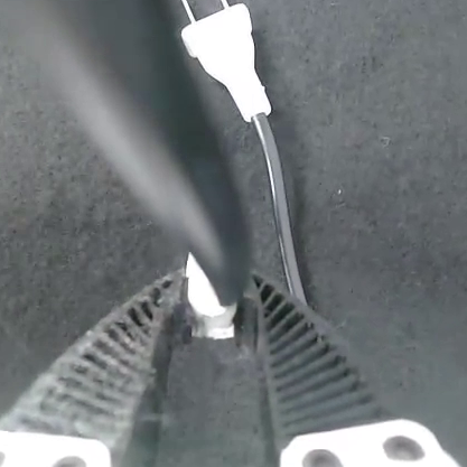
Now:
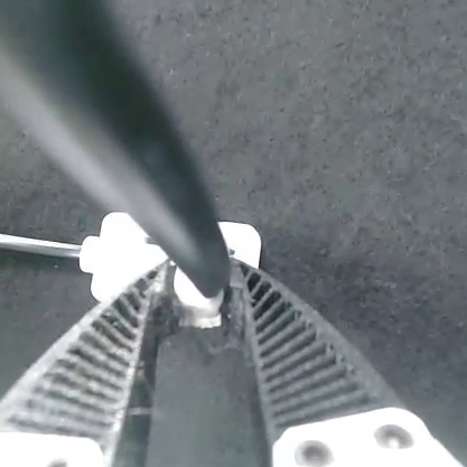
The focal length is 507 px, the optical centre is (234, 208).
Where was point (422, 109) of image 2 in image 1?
[105, 209]
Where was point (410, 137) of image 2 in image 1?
[104, 239]
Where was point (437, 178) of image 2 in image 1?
[140, 267]
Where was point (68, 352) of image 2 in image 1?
on the gripper
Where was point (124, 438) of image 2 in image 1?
on the gripper
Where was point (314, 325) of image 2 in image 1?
on the gripper
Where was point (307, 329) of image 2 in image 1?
on the gripper
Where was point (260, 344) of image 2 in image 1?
on the gripper
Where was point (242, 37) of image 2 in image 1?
out of view
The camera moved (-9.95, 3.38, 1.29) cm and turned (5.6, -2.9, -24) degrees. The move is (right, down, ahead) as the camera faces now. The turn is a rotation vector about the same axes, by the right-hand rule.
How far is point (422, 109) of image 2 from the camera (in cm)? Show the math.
In image 1: (105, 209)
Lens distortion: small
With the camera's turn undone = (105, 209) rotated by (-5.6, 2.9, 24) degrees = (132, 210)
Parallax in x = 132 - 422 = -290 px
Pixels from centre = 132 - 234 = -102 px
Depth = (focal length * move right - pixels from centre * move ahead) / parallax = (507 * (-9.95) - (-102) * 1.29) / (-290) = (-5044.65 - (-131.58)) / (-290) = -4913.07 / (-290) = 16.9 cm
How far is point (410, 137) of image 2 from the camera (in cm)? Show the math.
In image 1: (104, 239)
Lens distortion: small
With the camera's turn undone = (104, 239) rotated by (-5.6, 2.9, 24) degrees = (118, 237)
Parallax in x = 118 - 410 = -292 px
Pixels from centre = 118 - 234 = -116 px
Depth = (focal length * move right - pixels from centre * move ahead) / parallax = (507 * (-9.95) - (-116) * 1.29) / (-292) = (-5044.65 - (-149.64)) / (-292) = -4895.01 / (-292) = 16.8 cm
